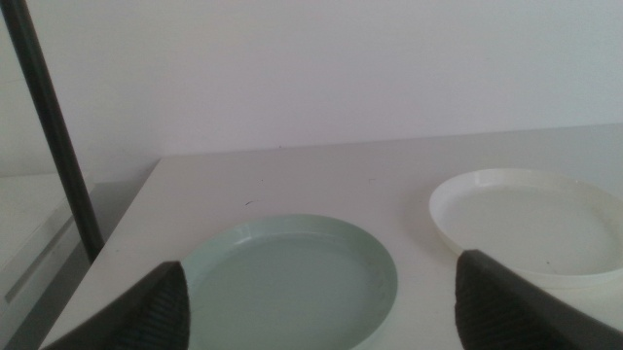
Which item is closer to the fingertips of the robot's gripper, the white bowl at <531, 224> or the mint bowl at <291, 282>?
mint bowl

To get the dark upright pole at <54, 131> over to the white bowl at <531, 224>, would it have to go right or left in the image?
right

Direction in the image for moving the dark upright pole at <54, 131> to the mint bowl at <291, 282>? Answer up or down.
down

